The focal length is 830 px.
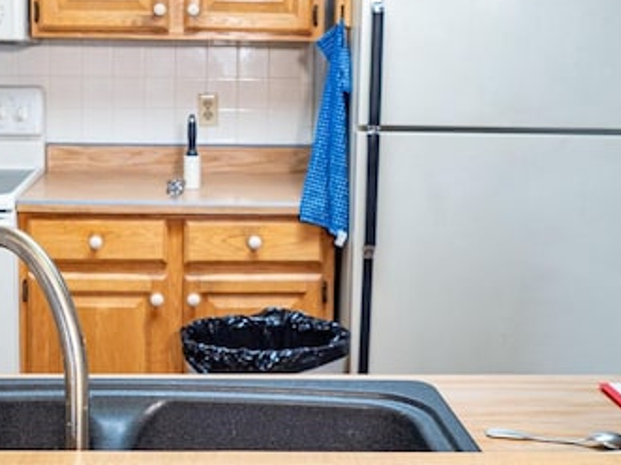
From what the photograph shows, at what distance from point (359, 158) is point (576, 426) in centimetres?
128

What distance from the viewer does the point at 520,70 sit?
2.23 m

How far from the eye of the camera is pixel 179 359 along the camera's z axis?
2409 millimetres

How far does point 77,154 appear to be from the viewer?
2.80 meters

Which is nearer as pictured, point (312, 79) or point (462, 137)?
point (462, 137)

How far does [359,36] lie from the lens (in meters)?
2.19

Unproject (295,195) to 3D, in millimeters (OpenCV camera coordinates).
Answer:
(-47, -111, 2493)

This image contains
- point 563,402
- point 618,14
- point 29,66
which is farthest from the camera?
point 29,66

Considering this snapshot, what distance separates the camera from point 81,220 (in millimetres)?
2313

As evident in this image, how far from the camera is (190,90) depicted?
9.34ft

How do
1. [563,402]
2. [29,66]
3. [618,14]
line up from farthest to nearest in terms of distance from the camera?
[29,66], [618,14], [563,402]

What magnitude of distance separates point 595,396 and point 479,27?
128 cm

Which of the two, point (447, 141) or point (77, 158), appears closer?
point (447, 141)

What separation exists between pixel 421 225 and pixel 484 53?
0.49 metres

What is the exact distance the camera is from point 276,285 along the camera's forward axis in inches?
96.4

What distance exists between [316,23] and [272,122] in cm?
48

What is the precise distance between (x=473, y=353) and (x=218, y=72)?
4.12ft

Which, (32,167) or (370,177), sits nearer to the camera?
(370,177)

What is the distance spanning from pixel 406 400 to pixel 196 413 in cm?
26

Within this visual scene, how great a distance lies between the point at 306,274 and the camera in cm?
246

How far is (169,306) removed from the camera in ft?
7.88

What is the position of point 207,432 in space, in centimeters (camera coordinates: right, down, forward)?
(-13, 25, 107)

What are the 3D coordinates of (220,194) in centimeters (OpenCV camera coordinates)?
(-27, -12, 249)
